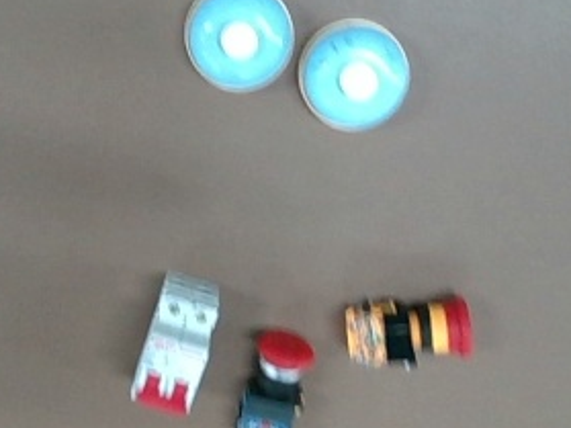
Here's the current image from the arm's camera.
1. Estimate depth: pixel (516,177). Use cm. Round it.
I'd say 50 cm.
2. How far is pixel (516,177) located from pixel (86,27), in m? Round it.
I'd say 0.28 m.
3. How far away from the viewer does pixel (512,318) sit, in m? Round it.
It's 0.53 m away.
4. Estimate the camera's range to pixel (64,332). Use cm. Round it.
Around 53 cm.
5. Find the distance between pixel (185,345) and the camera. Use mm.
Somewhere near 471 mm.
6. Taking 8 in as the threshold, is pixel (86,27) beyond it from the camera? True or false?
true
